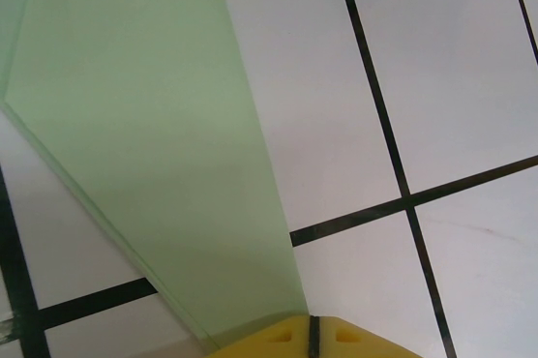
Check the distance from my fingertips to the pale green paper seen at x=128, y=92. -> about 0.072 meters
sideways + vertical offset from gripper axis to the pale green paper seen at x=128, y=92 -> 0.041 meters left; 0.056 meters up
